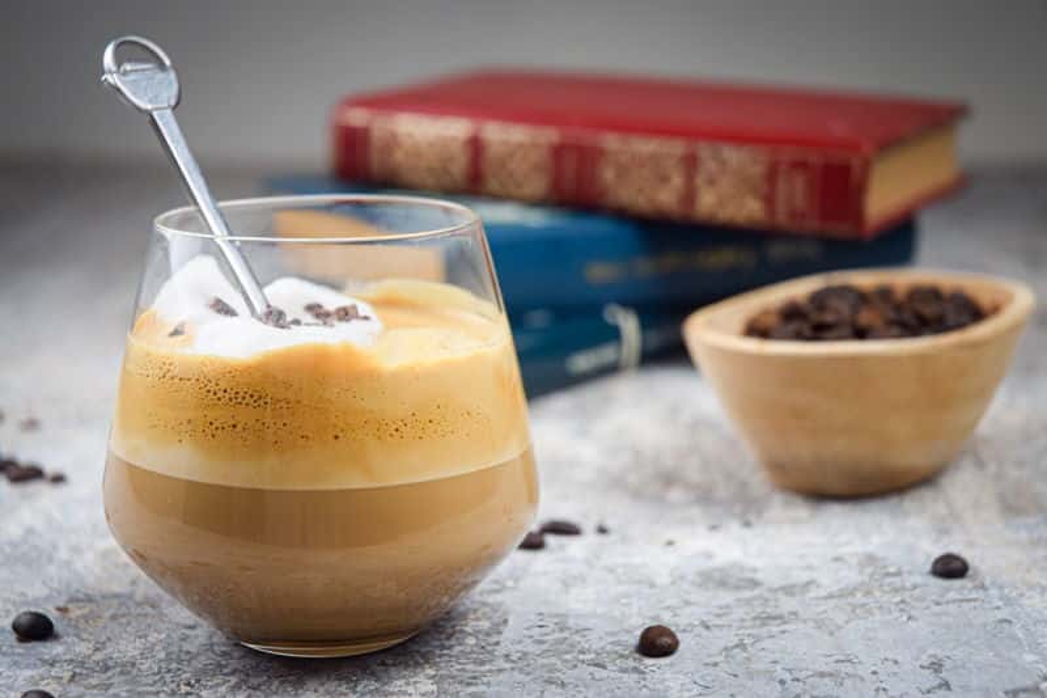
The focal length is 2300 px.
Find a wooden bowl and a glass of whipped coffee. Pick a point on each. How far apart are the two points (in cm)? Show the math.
Wooden bowl: at (859, 385), depth ≈ 60.8 cm
Glass of whipped coffee: at (321, 423), depth ≈ 48.2 cm
Offset in the image plane ≈ 13.1 cm
Depth offset = 60.8 − 48.2 = 12.6 cm
Distance = √(offset in the image plane² + depth offset²) = √(13.1² + 12.6²) = 18.2 cm
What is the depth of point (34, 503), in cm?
61.8
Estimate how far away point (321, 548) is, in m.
0.485
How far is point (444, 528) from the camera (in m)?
0.495
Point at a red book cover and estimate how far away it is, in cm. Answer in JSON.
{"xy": [657, 148], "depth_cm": 76.5}
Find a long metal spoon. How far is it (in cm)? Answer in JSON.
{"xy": [160, 110], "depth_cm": 50.9}
